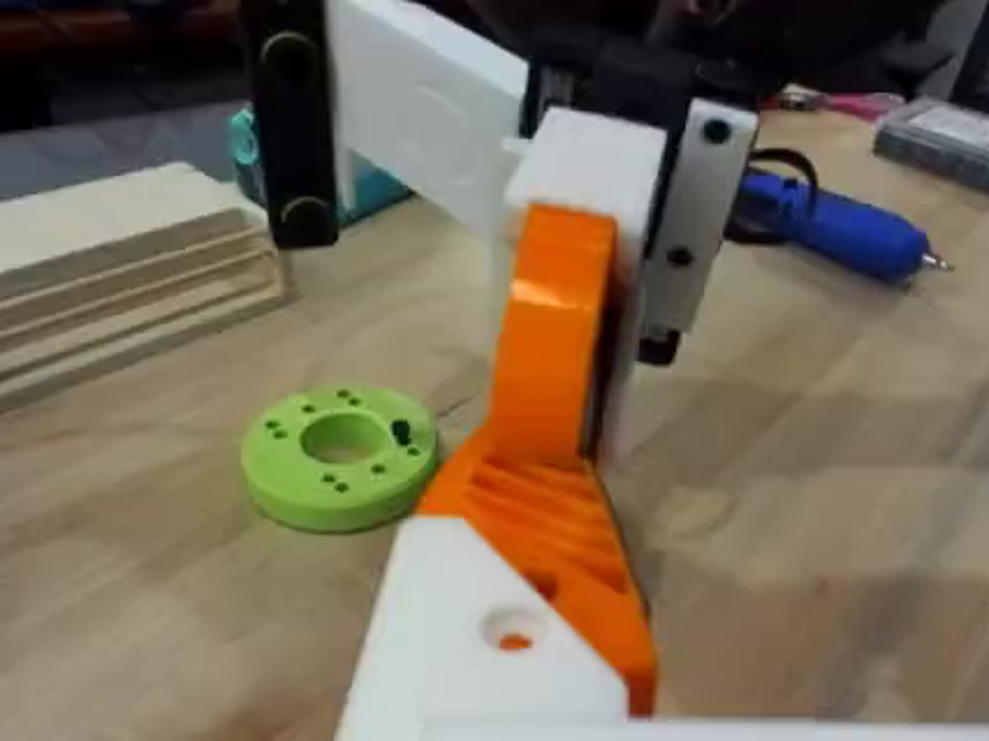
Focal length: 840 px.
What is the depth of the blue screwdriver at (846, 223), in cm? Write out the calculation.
Physical size ≈ 4.4 cm
Edge pixels: (834, 257), (855, 201)
Size in pixels = √((855 - 834)² + (257 - 201)²) = 60 px
Depth = focal length · physical size / size in pixels = 840 · 4.4 / 60 = 61.6 cm
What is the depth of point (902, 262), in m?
0.604
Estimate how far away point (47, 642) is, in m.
0.315
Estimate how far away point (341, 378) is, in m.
0.463
